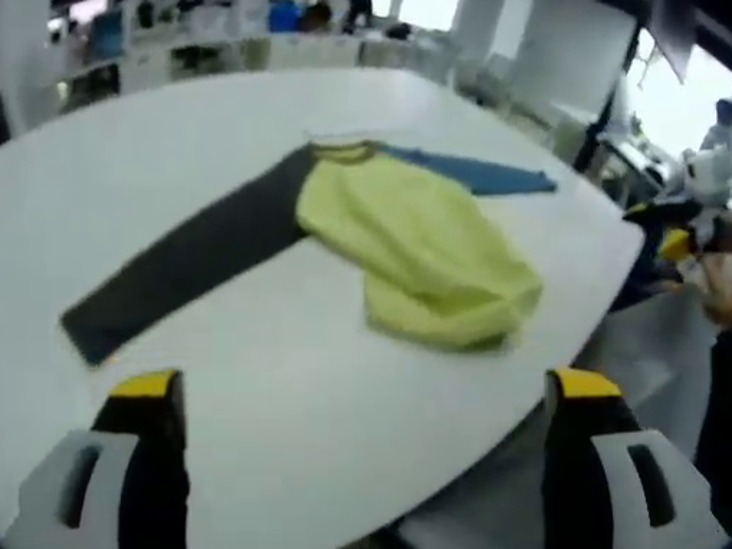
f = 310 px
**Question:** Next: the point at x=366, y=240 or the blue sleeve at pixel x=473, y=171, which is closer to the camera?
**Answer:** The point at x=366, y=240.

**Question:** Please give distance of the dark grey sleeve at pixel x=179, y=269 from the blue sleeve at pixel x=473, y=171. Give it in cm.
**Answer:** 54 centimetres.

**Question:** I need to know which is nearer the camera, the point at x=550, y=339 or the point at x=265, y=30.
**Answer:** The point at x=550, y=339.

